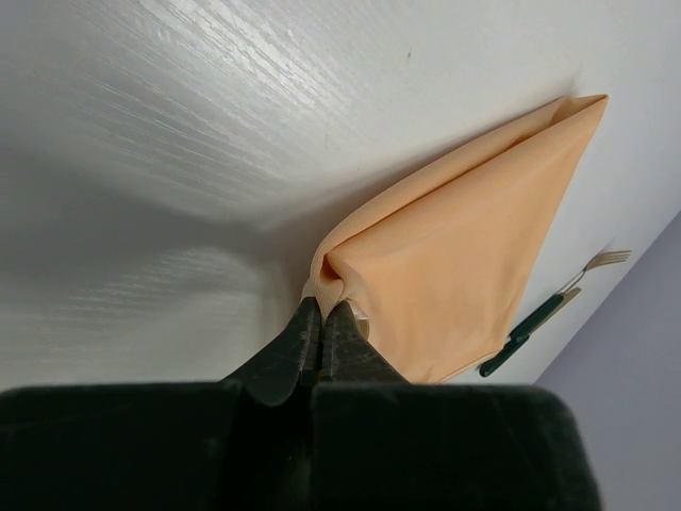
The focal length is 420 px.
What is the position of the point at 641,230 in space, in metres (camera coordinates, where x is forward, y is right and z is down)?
(0.556, 0.402, -0.042)

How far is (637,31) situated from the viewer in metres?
0.238

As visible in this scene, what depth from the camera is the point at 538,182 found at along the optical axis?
247 mm

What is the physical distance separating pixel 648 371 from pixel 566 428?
2.718 ft

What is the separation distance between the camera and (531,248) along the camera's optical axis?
29.8cm

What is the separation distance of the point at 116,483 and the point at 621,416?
0.857 meters

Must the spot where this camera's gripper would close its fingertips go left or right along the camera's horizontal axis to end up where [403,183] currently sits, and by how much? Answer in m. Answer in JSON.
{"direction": "right", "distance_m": 0.032}

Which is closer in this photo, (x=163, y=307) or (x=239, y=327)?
(x=163, y=307)

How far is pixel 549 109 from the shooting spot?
221mm

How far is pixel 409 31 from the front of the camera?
141mm

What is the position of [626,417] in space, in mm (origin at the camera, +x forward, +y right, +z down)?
(689, 473, 262)

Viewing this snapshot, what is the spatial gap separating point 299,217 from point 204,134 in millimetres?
51

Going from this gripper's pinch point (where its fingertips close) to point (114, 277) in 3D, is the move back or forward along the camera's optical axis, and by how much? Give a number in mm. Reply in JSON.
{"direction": "back", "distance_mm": 24}

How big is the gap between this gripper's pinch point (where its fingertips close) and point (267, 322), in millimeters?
45

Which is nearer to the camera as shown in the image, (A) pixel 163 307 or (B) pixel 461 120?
(A) pixel 163 307

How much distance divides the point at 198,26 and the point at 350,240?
100 millimetres

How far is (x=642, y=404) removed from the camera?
0.680 meters

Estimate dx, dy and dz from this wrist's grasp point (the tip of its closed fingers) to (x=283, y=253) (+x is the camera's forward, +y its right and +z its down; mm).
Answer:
(16, -18, -19)

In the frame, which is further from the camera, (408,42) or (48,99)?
(408,42)

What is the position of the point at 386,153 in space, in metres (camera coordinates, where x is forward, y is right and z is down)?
(0.169, 0.018, -0.044)

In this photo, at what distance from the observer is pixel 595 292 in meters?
0.613

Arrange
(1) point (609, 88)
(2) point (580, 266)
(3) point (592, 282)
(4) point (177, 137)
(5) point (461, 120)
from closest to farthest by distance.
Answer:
(4) point (177, 137), (5) point (461, 120), (1) point (609, 88), (2) point (580, 266), (3) point (592, 282)

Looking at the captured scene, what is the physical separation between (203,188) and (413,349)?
0.650ft

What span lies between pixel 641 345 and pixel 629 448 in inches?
6.72

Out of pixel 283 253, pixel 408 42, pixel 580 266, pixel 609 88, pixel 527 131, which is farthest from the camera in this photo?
pixel 580 266

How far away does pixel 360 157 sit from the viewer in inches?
6.33

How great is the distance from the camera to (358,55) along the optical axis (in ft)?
0.441
